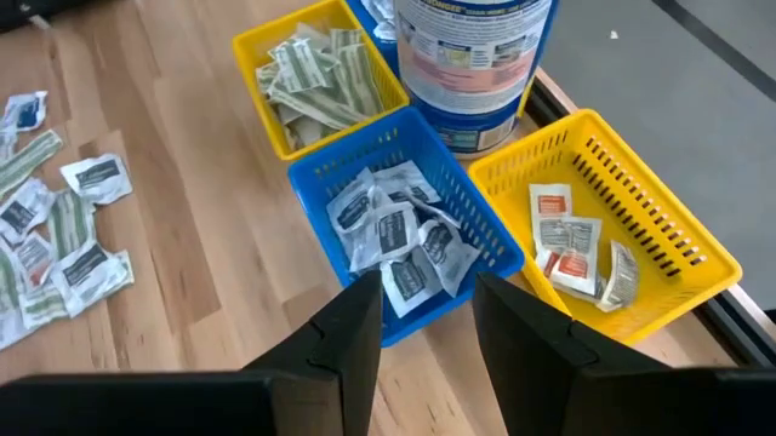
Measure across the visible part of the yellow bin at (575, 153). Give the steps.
True size: about 15.4 cm
Opposite edges: (545, 127), (665, 325)
Apparent size = sqrt((665 - 545)^2 + (325 - 127)^2) = 232 px
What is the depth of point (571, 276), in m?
0.29
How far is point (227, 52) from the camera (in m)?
0.43
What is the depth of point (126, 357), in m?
0.30
